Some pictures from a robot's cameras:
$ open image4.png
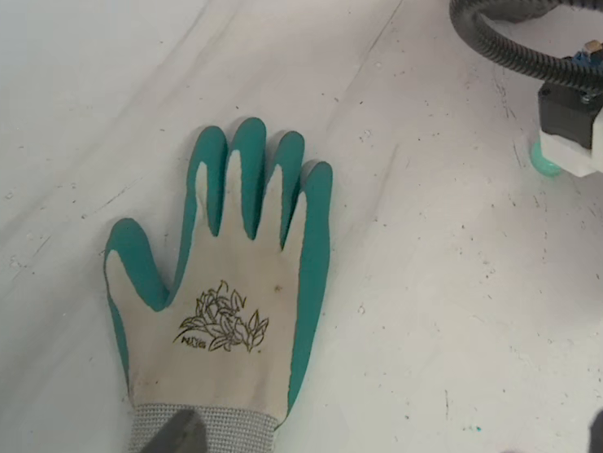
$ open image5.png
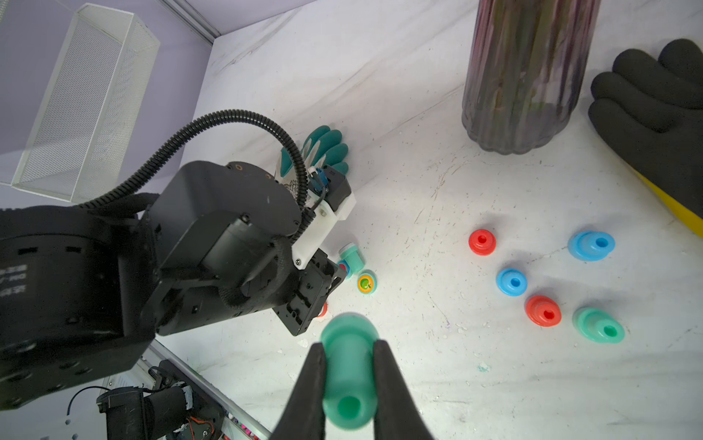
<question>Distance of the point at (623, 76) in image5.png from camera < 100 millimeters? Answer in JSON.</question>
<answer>{"estimate": false}</answer>
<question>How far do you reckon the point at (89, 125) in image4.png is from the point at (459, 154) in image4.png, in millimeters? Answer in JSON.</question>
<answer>{"estimate_mm": 247}</answer>
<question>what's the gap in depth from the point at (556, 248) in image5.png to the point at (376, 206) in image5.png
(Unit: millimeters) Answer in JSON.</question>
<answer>{"estimate_mm": 101}</answer>
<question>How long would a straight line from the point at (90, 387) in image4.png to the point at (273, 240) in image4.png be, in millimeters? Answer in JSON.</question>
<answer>{"estimate_mm": 117}</answer>
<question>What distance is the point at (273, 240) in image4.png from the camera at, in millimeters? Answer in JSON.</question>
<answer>{"estimate_mm": 335}</answer>
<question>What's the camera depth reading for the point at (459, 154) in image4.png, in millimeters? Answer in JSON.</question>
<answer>{"estimate_mm": 359}</answer>
